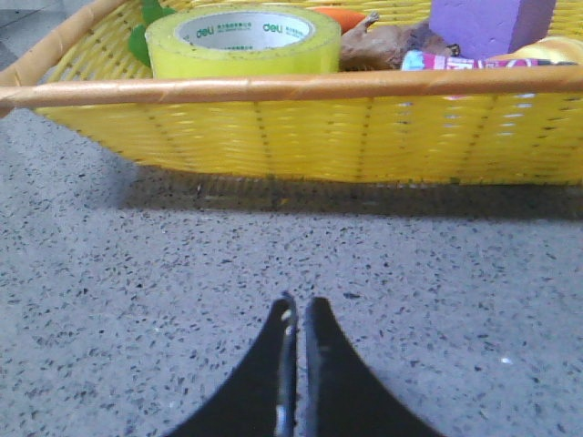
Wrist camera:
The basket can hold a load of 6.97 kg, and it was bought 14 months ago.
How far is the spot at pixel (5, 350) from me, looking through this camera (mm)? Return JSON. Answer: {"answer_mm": 160}
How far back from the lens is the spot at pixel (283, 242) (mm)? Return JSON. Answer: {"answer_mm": 201}
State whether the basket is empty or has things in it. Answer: It has things in it.
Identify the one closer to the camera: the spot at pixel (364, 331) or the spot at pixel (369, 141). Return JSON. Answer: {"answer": "spot at pixel (364, 331)"}
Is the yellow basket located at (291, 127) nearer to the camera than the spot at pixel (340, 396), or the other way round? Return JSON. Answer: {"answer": "spot at pixel (340, 396)"}
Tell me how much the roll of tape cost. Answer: I can't tell the price of the tape from the photo.
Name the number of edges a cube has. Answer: A cube has 12 edges.
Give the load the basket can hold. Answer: The basket can hold a load of 6.97 kg.
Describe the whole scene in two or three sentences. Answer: A yellow basket with a tan rim sits on a speckled grey surface, holding a roll of tape, a purple block-like object and several other colourful items. The dark tips of a gripper reach in from the bottom of the photo.
